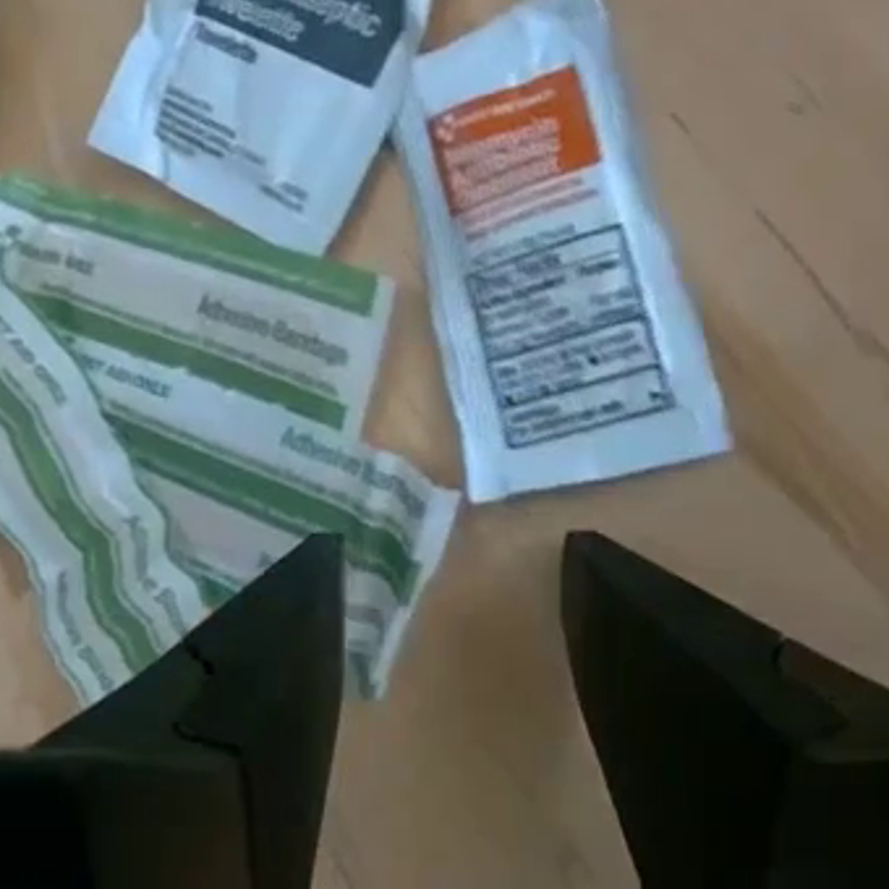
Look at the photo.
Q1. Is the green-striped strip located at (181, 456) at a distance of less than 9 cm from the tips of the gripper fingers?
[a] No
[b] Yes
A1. b

